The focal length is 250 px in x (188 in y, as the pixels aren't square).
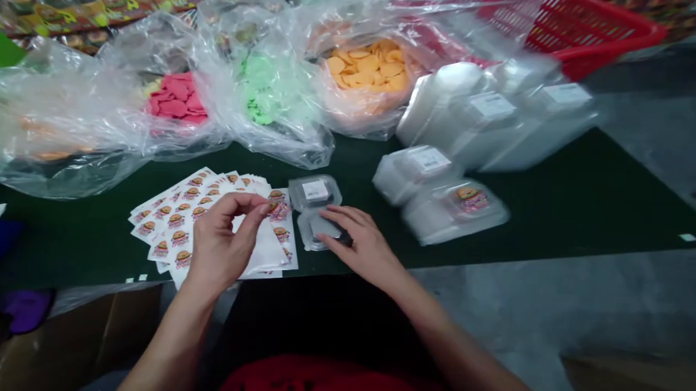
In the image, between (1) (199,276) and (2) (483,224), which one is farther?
(2) (483,224)

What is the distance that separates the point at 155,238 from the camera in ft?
1.32

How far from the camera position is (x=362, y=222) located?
1.247 feet

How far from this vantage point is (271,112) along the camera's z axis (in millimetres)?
442

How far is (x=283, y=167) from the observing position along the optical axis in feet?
1.70

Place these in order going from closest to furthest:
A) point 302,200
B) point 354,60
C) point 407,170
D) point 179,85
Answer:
point 407,170, point 302,200, point 179,85, point 354,60

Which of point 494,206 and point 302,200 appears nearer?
point 494,206

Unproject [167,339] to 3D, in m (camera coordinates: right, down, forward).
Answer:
(-0.171, 0.183, 0.213)

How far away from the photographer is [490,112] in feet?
1.16

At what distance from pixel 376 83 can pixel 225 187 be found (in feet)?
1.55

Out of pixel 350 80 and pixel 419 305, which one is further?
pixel 350 80

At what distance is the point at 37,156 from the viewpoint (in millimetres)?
424

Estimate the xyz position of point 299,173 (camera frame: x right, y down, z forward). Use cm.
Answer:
(-10.5, -6.3, 52.4)

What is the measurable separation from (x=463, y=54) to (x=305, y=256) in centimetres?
54.2

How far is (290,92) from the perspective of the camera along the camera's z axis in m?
0.47

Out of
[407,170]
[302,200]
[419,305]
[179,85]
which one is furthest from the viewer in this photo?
[179,85]

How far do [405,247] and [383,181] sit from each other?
84.2 centimetres

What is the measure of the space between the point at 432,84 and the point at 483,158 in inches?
7.21

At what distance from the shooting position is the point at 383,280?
335mm

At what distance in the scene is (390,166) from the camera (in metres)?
0.40

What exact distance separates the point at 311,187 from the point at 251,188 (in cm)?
13.2

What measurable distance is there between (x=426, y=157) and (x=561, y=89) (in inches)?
7.65

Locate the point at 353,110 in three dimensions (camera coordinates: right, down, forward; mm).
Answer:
(10, -233, 510)
